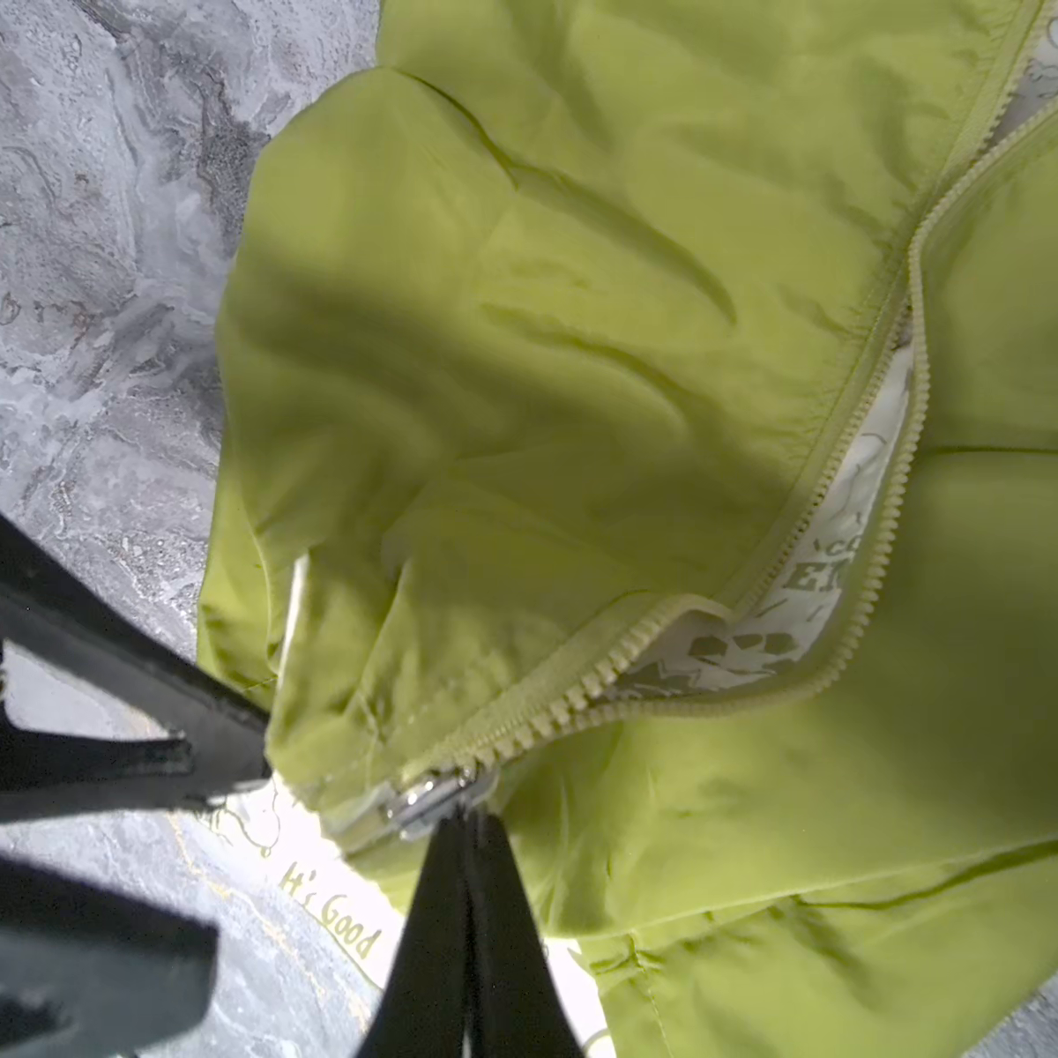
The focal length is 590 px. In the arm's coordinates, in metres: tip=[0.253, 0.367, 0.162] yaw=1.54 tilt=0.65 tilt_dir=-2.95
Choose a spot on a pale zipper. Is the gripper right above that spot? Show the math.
Pale zipper: pixel (447, 787)
Spot straight below the gripper: (517, 721)
Offset right in the picture ≈ -0.003 m
Offset up in the picture ≈ 0.009 m, after correcting for the viewing angle (in raw pixels, the point is below the landing spot)
Picture right, in the arm's axes = (cos(yaw), sin(yaw)) = (cos(1.54), sin(1.54)) = (0.031, 1.000)
Picture up, in the arm's axes = (-sin(yaw), cos(yaw)) = (-1.000, 0.031)
Move = offset right × picture right + offset up × picture up = -0.003 × (0.031, 1.000) + 0.009 × (-1.000, 0.031) = (-0.009, -0.003) m
New position = tip + move = (0.253, 0.367) + (-0.009, -0.003) = (0.244, 0.364) m
Length of the move = √((-0.009)² + (-0.003)²) = 0.009 m
Lined up (within 0.02 m)? 0.009 < 0.02, so yes
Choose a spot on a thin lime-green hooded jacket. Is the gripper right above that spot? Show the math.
Thin lime-green hooded jacket: pixel (782, 490)
Spot straight below the gripper: (517, 721)
Offset right in the picture ≈ 0.095 m
Offset up in the picture ≈ 0.076 m
Picture right, in the arm's axes = (cos(yaw), sin(yaw)) = (cos(1.54), sin(1.54)) = (0.031, 1.000)
Picture up, in the arm's axes = (-sin(yaw), cos(yaw)) = (-1.000, 0.031)
Move = offset right × picture right + offset up × picture up = 0.095 × (0.031, 1.000) + 0.076 × (-1.000, 0.031) = (-0.073, 0.097) m
New position = tip + move = (0.253, 0.367) + (-0.073, 0.097) = (0.180, 0.464) m
Length of the move = √((-0.073)² + 0.097²) = 0.121 m
Lined up (within 0.02 m)? 0.121 ≥ 0.02, so no
